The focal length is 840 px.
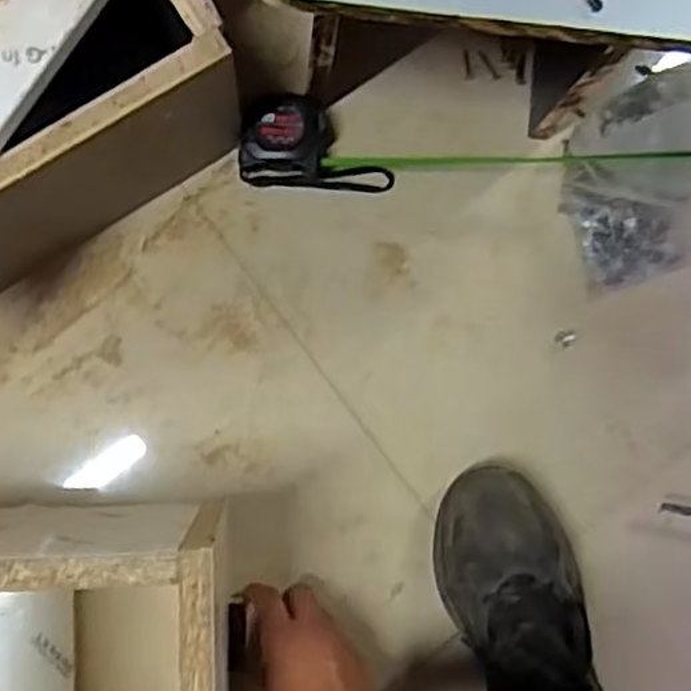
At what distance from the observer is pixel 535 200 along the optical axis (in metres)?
0.720

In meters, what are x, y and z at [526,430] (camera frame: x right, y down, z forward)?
(0.152, 0.071, 0.718)

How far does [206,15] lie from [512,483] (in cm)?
40.6

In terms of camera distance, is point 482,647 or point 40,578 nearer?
point 40,578

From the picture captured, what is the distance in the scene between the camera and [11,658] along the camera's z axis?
64.0 cm

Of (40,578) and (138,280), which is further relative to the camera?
(138,280)

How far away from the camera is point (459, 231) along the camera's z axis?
2.348 feet

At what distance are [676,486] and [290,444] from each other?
0.320 m

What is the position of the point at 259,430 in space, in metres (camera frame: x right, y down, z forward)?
(-0.071, 0.069, 0.691)

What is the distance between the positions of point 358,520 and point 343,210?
10.20 inches

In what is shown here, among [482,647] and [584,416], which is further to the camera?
[584,416]

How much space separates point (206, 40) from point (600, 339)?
1.332ft

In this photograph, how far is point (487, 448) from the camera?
2.335ft

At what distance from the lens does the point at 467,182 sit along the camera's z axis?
722 millimetres

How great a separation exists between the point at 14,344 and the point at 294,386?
23.1cm

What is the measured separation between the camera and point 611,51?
0.559m

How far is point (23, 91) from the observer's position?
1.611 ft

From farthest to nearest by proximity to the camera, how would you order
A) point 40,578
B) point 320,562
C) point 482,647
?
point 320,562 > point 482,647 > point 40,578

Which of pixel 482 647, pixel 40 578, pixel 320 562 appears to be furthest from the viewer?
pixel 320 562

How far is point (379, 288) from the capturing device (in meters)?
0.706

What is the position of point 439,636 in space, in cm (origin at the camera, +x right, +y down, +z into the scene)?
(7.5, 23.2, 68.4)

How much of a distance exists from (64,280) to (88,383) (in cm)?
8.7

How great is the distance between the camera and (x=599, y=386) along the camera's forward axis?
0.715m
